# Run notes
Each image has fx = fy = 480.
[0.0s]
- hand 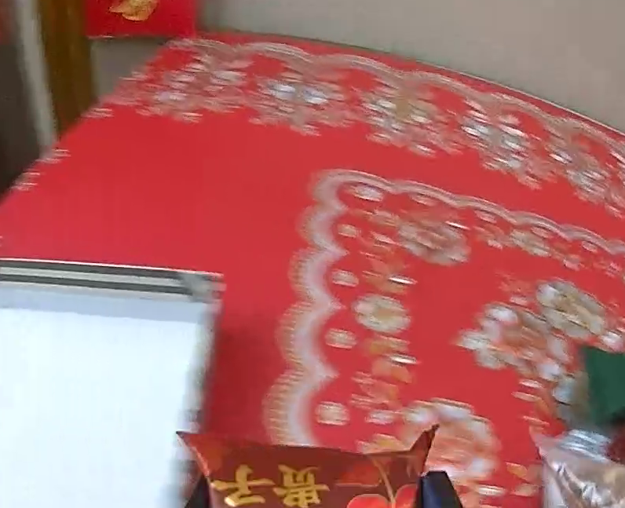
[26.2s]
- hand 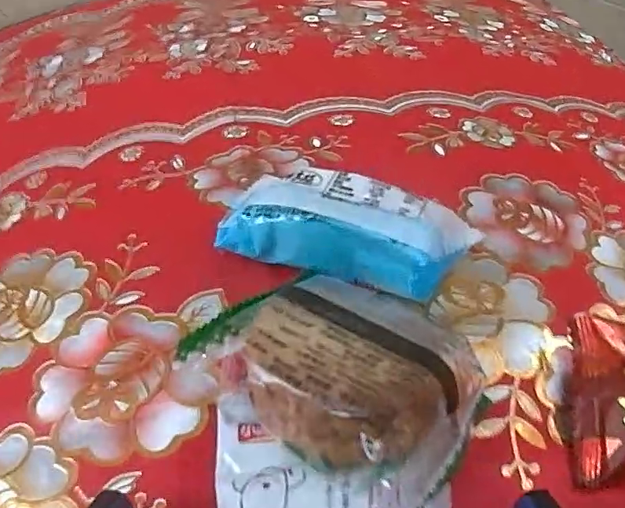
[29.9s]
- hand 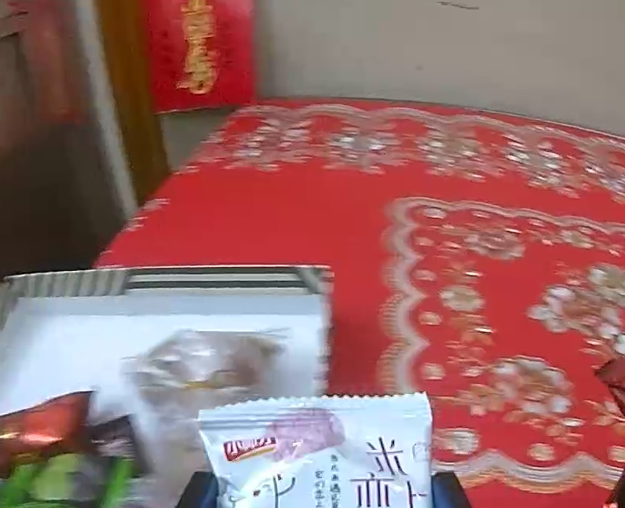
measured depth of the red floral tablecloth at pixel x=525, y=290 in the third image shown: 13 inches.
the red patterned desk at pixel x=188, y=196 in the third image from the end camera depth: 13 inches.
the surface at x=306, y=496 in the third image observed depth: 4 inches.
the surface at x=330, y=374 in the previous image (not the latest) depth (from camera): 4 inches.
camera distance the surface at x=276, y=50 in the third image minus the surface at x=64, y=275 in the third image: 16 inches.
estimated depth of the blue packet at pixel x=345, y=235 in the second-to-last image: 6 inches.
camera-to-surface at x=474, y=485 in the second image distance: 5 inches.
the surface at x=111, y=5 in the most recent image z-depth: 24 inches.
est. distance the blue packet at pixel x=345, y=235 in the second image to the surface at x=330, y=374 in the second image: 2 inches.
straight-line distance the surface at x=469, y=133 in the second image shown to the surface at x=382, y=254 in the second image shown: 5 inches.
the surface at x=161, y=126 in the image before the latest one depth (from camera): 9 inches.
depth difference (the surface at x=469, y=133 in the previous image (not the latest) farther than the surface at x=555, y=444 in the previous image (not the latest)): 4 inches.
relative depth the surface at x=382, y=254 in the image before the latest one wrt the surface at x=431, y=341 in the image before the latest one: 1 inch.
